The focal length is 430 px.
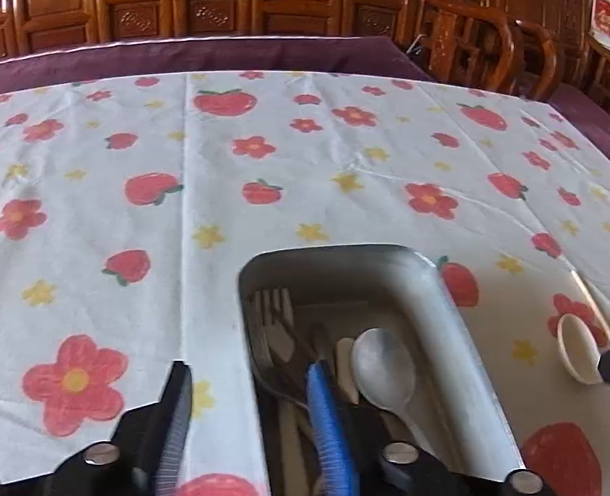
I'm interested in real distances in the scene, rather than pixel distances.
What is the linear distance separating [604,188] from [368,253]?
0.484m

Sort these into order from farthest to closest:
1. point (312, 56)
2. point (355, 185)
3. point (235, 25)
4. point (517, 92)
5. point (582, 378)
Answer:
1. point (235, 25)
2. point (312, 56)
3. point (517, 92)
4. point (355, 185)
5. point (582, 378)

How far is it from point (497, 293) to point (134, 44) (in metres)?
1.065

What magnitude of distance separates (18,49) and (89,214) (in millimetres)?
1077

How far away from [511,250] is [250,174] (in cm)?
25.5

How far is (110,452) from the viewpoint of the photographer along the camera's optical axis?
0.070 m

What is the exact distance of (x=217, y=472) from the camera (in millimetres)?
199

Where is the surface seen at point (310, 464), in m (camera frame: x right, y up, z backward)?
(0.005, -0.114, -0.206)

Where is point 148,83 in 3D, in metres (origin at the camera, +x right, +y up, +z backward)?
(-0.212, 0.233, -0.534)

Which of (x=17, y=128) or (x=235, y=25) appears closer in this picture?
(x=17, y=128)

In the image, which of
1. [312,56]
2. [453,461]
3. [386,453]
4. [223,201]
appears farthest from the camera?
[312,56]

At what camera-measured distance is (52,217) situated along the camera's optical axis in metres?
0.320

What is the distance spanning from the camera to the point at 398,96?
58.9cm

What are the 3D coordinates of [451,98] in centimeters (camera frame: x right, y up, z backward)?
(23.9, 23.8, -62.4)

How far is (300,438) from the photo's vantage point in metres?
0.217

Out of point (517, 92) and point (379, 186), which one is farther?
point (517, 92)

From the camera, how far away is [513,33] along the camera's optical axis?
0.703 meters

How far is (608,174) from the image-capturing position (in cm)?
54.7

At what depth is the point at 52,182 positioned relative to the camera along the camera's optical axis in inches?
14.01

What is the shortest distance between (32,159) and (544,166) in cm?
63.2

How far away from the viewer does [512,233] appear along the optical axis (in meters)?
0.386

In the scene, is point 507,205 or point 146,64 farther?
point 146,64

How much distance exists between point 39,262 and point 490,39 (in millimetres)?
925
